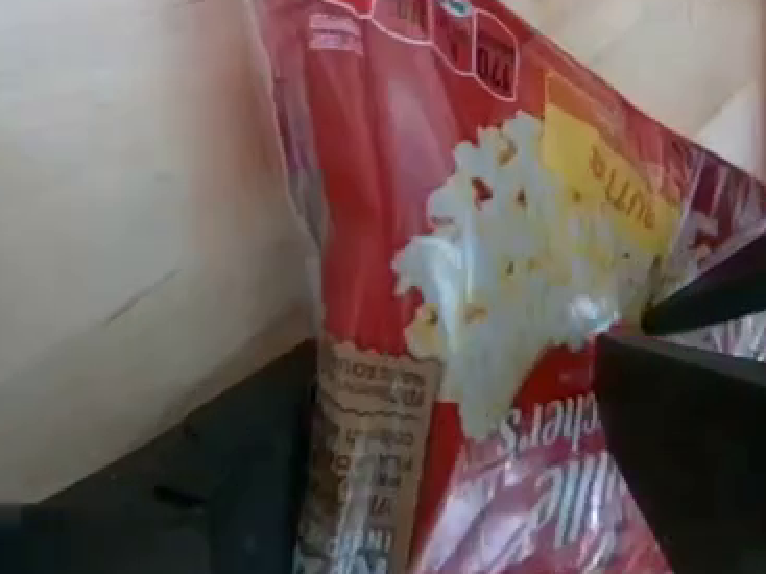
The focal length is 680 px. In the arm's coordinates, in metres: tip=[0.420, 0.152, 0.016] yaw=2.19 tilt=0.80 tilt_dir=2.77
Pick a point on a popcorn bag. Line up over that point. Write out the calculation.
Popcorn bag: at (506, 205)
Where the gripper would land: (456, 368)
Gap right in the image ≈ 0.011 m
Gap up in the image ≈ 0.027 m
Image right, in the arm's axes = (cos(yaw), sin(yaw)) = (cos(2.19), sin(2.19)) = (-0.580, 0.814)
Image up, in the arm's axes = (-sin(yaw), cos(yaw)) = (-0.814, -0.580)
Move = gap right × image right + gap up × image up = 0.011 × (-0.580, 0.814) + 0.027 × (-0.814, -0.580) = (-0.028, -0.007) m
Goal = tip + move = (0.420, 0.152) + (-0.028, -0.007) = (0.392, 0.145) m
Length of the move = √((-0.028)² + (-0.007)²) = 0.029 m
Lined up already (within 0.02 m)? 0.029 ≥ 0.02, so no
